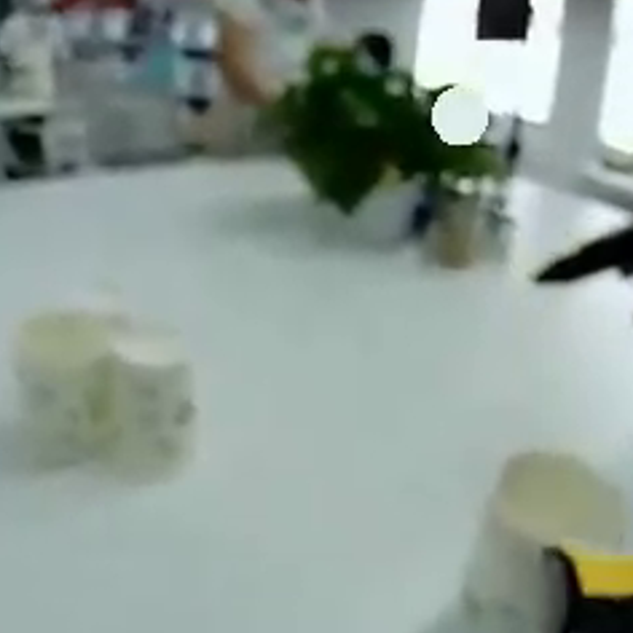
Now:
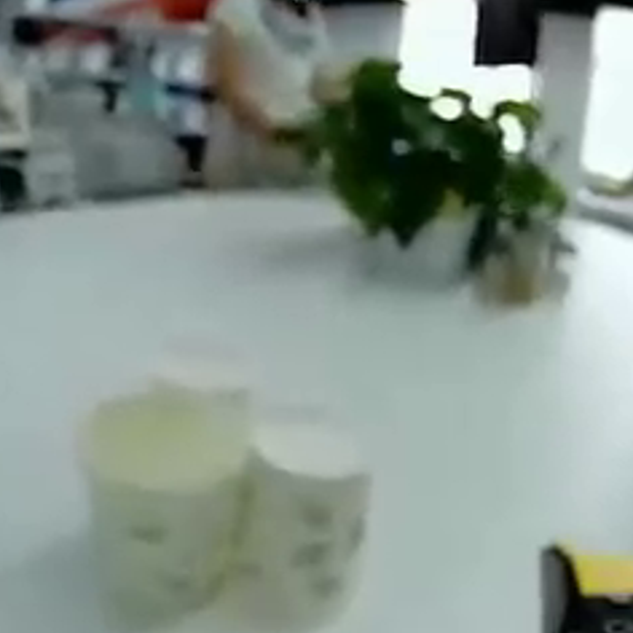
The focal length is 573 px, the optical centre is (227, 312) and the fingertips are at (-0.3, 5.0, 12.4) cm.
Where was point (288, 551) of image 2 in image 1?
[135, 416]
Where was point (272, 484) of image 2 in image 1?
[119, 368]
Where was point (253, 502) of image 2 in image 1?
[111, 381]
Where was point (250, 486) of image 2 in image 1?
[108, 370]
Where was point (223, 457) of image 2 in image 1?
[95, 352]
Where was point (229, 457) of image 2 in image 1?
[98, 352]
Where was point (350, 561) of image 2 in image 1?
[181, 430]
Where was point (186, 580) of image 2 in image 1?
[73, 434]
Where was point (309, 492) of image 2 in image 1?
[142, 375]
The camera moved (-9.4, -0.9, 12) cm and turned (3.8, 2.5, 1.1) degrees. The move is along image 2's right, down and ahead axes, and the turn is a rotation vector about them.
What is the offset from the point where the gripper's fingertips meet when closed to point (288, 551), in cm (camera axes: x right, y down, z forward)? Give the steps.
Match in image 1: (135, 416)
Lens distortion: large, but it mostly cancels out here
Without the rotation = (135, 416) rotated by (-3.8, -2.5, -1.1) degrees = (110, 459)
Disparity in x = 110 - 288 = -178 px
Pixels from centre = 110 - 227 = -117 px
Depth = (focal length * move right - pixels from centre * move ahead) / disparity = (573 * (-9.4) - (-117) * 12) / (-178) = (-5386.2 - (-1404)) / (-178) = -3982.2 / (-178) = 22.4 cm
Right of the camera: about 2.5 cm
Down from the camera: about 10.0 cm
Offset = (right, down, depth) - fingertips = (2.5, 10.0, 22.4) - (-0.3, 5.0, 12.4) = (2.8, 5.0, 10.0) cm
If I closed now, would that point be between the fingertips? no
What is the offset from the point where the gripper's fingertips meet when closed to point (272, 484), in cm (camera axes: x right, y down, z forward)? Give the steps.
Match in image 1: (119, 368)
Lens distortion: small
Without the rotation = (119, 368) rotated by (-3.8, -2.5, -1.1) degrees = (93, 410)
Disparity in x = 93 - 272 = -179 px
Pixels from centre = 93 - 227 = -134 px
Depth = (focal length * move right - pixels from centre * move ahead) / disparity = (573 * (-9.4) - (-134) * 12) / (-179) = (-5386.2 - (-1608)) / (-179) = -3778.2 / (-179) = 21.1 cm
Right of the camera: about 1.7 cm
Down from the camera: about 6.5 cm
Offset = (right, down, depth) - fingertips = (1.7, 6.5, 21.1) - (-0.3, 5.0, 12.4) = (2.0, 1.5, 8.7) cm
If I closed now, would that point be between the fingertips? no
